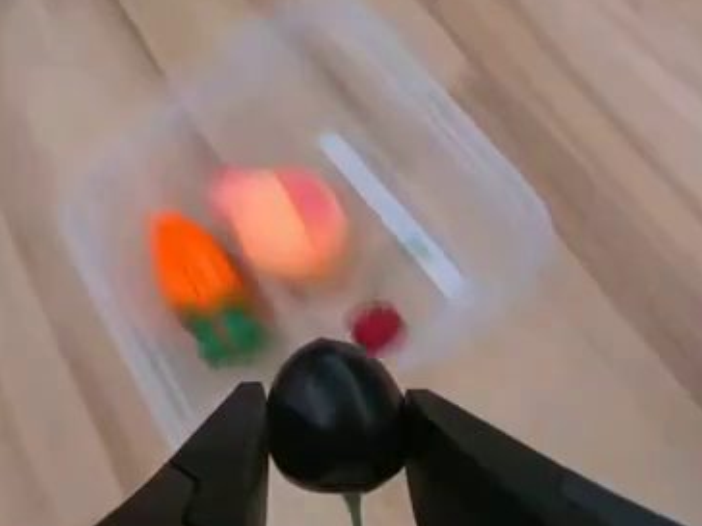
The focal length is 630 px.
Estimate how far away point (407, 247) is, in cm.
30.5
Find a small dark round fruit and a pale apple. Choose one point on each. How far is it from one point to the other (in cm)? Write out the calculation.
Small dark round fruit: pixel (334, 417), depth: about 9.3 cm
Pale apple: pixel (282, 222), depth: about 28.4 cm
Offset across the image: about 5.5 cm
Depth offset = 28.4 - 9.3 = 19.1 cm
Straight-line distance = sqrt(offset across the image^2 + depth offset^2) = sqrt(5.5^2 + 19.1^2) = 19.9 cm
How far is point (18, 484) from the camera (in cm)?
35.4
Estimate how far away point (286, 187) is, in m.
0.285
